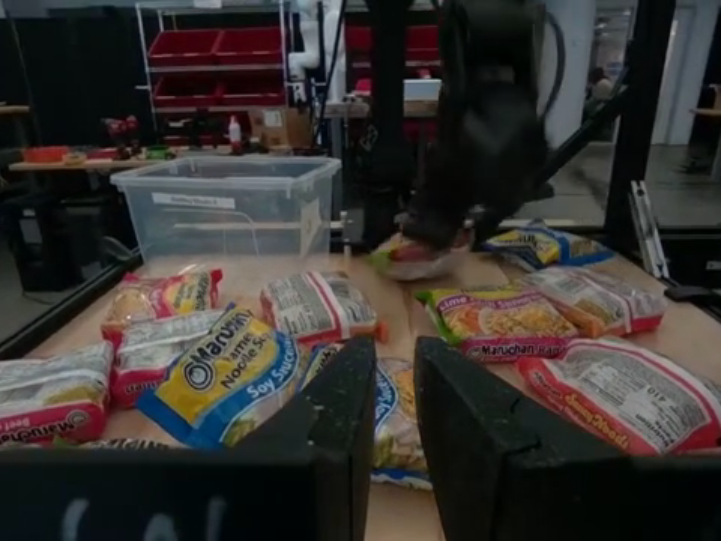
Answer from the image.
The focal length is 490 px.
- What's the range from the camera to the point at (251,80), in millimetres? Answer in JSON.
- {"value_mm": 4264}
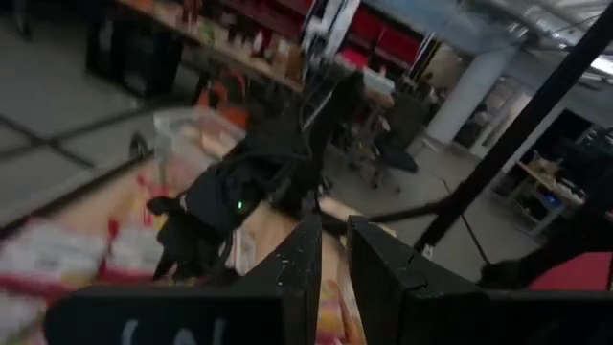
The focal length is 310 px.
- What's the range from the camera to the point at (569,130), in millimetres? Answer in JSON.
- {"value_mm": 5029}
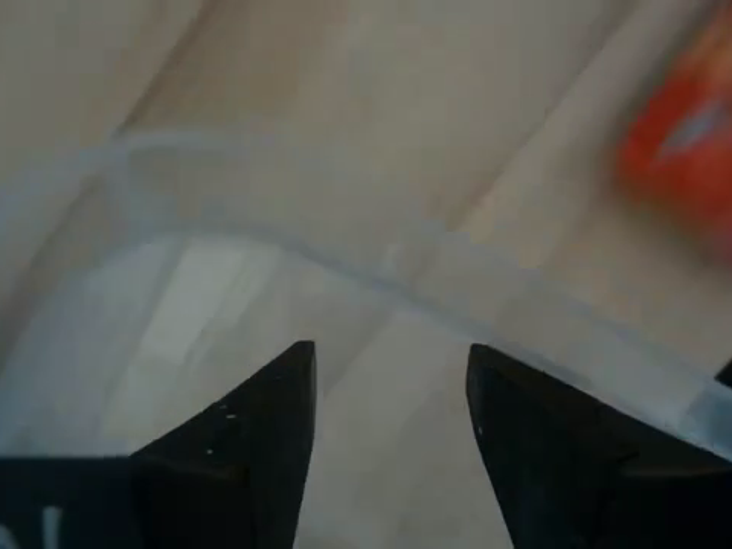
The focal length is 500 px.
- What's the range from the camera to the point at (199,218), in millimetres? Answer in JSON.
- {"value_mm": 206}
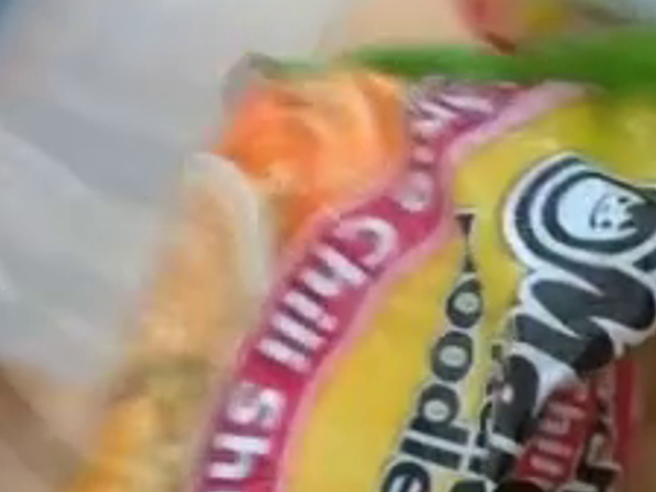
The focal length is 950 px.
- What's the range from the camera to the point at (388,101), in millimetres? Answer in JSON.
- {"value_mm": 148}
